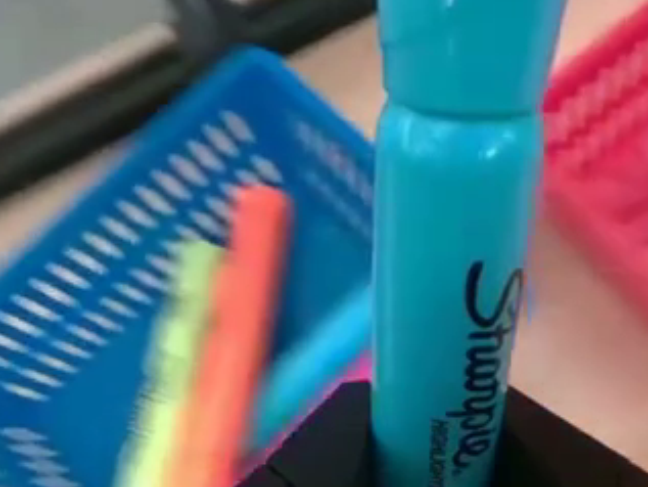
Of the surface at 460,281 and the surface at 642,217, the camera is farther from the surface at 642,217.
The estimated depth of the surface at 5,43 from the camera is 154 cm.
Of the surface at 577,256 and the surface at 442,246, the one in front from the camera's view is the surface at 442,246.
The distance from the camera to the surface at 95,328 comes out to 22 cm.
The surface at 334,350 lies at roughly 20 cm from the camera.
